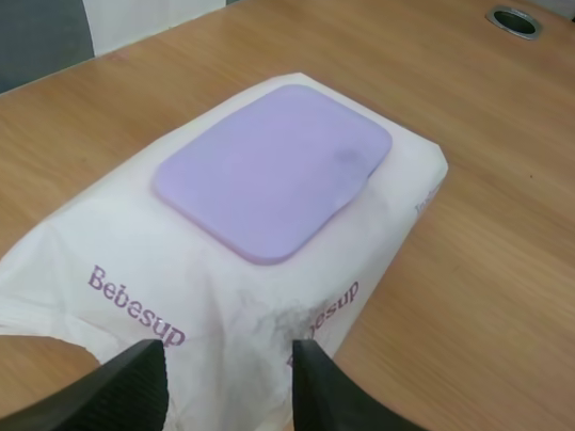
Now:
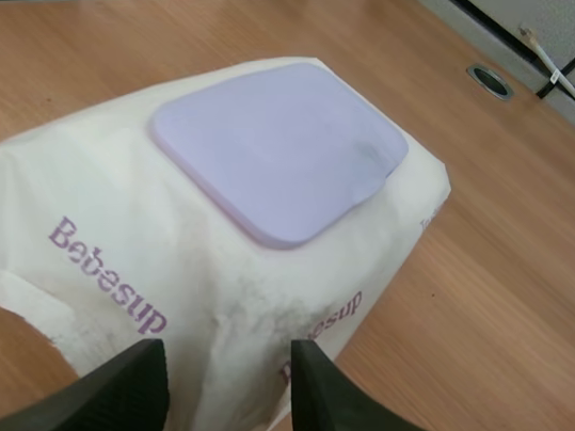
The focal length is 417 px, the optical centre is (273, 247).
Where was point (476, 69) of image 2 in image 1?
[496, 13]
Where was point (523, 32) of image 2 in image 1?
out of view
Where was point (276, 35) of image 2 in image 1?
[276, 39]
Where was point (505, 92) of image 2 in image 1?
[532, 29]
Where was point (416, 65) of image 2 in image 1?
[426, 28]
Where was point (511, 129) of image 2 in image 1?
[541, 71]
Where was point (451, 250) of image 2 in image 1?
[475, 218]
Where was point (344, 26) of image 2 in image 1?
[344, 8]
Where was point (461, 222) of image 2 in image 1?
[484, 187]
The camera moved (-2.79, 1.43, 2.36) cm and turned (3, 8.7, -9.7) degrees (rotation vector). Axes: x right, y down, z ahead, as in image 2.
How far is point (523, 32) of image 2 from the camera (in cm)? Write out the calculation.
Match in image 1: out of view, so can't triangulate
Estimated depth ≈ 57.6 cm
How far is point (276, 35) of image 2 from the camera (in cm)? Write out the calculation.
Match in image 1: (276, 39)
Lens distortion: small
Without the rotation = (276, 39) rotated by (-3, -8.7, 9.7) degrees = (246, 63)
Shift in x = 246 − 276 = -30 px
Pixels from centre = 246 − 273 = -27 px
Depth = (focal length × move right − pixels from centre × move ahead) / shift = (417 × (-2.79) − (-27) × 2.36) / (-30) = (-1163.43 − (-63.72)) / (-30) = -1099.71 / (-30) = 36.7 cm
